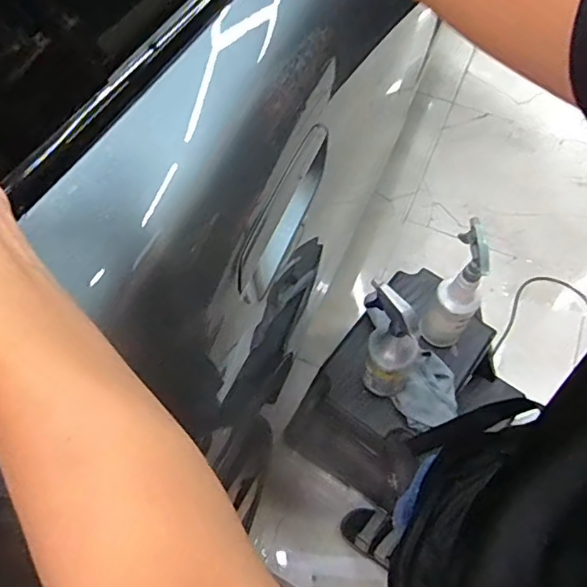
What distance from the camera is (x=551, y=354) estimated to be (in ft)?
5.450

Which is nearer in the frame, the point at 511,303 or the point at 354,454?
the point at 354,454

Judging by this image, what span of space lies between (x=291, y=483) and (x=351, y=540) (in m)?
0.207

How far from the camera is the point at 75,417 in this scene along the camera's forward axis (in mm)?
214

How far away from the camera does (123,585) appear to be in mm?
190

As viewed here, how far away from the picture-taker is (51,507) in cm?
19.7

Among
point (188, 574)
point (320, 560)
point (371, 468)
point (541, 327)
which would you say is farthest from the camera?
point (541, 327)

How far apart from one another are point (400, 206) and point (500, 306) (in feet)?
1.605

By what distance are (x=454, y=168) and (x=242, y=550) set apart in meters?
2.003

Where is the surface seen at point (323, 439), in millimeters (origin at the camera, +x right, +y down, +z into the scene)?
(69, 333, 1258)

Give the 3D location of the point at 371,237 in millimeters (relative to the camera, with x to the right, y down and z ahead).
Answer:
(291, -207, 2049)

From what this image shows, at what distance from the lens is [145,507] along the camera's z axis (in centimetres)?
20.5

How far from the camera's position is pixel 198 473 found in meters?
0.239

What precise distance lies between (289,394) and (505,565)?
4.326 ft

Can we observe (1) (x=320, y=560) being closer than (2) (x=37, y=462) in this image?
No

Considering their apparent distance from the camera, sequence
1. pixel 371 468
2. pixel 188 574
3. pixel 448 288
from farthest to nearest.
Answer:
pixel 371 468 → pixel 448 288 → pixel 188 574

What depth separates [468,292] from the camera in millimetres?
1028

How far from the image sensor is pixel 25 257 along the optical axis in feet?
0.856

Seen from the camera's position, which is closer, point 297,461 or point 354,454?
point 354,454

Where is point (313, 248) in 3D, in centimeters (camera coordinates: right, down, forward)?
(4.9, -10.9, 133.8)

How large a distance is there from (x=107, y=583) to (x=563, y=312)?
1.785 m

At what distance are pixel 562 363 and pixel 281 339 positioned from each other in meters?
0.922

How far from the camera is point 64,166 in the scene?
48.7cm
